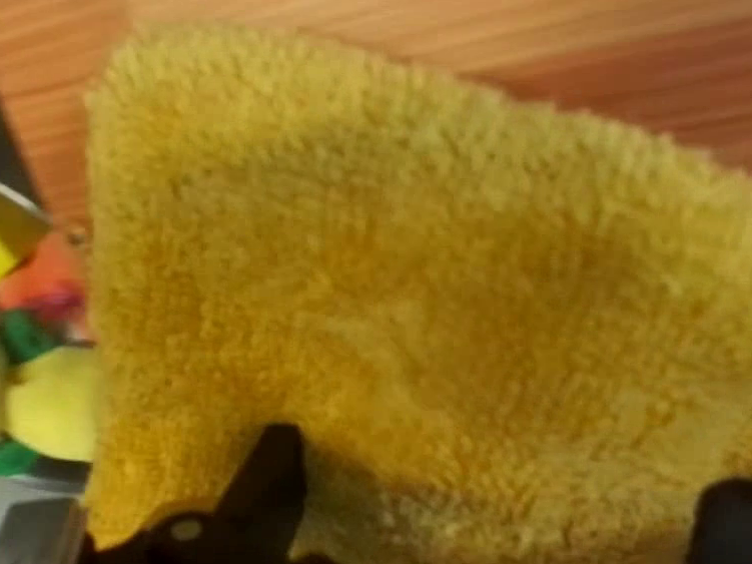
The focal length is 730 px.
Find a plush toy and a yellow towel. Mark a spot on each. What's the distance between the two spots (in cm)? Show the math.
Plush toy: at (6, 406), depth ≈ 22.4 cm
Yellow towel: at (429, 267), depth ≈ 12.5 cm
Difference in the image plane ≈ 12.5 cm
Depth difference = 22.4 − 12.5 = 9.9 cm
Distance = √(difference in the image plane² + depth difference²) = √(12.5² + 9.9²) = 15.9 cm
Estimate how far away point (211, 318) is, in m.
0.140
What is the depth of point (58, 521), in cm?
10.7
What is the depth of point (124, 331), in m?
0.144
